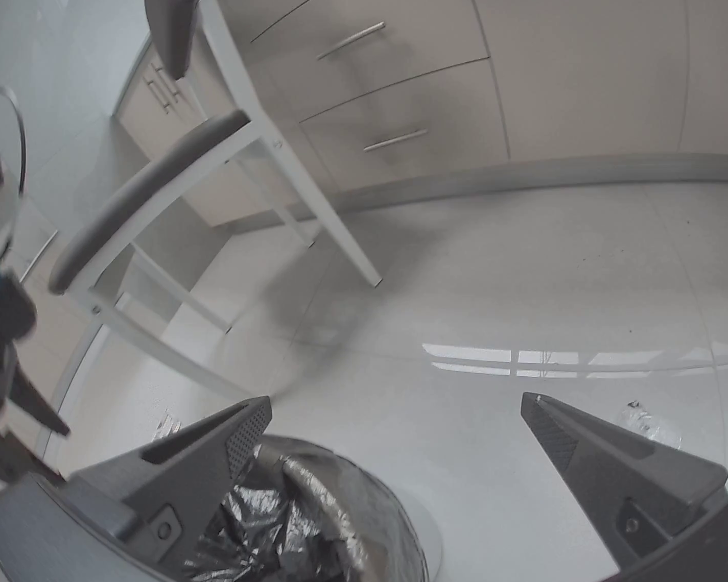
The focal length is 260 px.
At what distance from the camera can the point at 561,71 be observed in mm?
281

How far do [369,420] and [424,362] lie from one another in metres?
0.134

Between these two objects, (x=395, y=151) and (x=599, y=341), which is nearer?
(x=599, y=341)

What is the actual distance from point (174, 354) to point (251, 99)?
404mm

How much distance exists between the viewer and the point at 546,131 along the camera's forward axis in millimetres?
383

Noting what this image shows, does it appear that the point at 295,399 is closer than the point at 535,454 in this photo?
No

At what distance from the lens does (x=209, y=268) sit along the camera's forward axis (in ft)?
3.739

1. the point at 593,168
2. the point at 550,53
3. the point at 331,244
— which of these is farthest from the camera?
the point at 331,244

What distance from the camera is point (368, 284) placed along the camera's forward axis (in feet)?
1.993

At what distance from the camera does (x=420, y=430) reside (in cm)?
37.3

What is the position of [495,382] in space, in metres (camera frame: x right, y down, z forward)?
(0.194, 0.141, 0.360)

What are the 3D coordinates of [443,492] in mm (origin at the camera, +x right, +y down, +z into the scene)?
(102, 279, 306)

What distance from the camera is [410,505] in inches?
12.30

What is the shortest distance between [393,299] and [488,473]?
0.357 meters

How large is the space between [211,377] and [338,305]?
0.307 metres

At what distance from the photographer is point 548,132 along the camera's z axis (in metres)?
0.382

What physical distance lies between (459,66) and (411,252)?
1.318 feet

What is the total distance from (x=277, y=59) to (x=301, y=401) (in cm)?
71.2

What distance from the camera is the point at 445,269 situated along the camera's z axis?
530mm

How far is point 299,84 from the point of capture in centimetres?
47.5

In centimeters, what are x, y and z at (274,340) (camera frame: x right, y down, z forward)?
(-22.1, 12.3, 64.1)

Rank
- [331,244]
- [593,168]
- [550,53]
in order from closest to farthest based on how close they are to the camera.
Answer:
[550,53] < [593,168] < [331,244]

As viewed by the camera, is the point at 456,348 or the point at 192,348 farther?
the point at 192,348
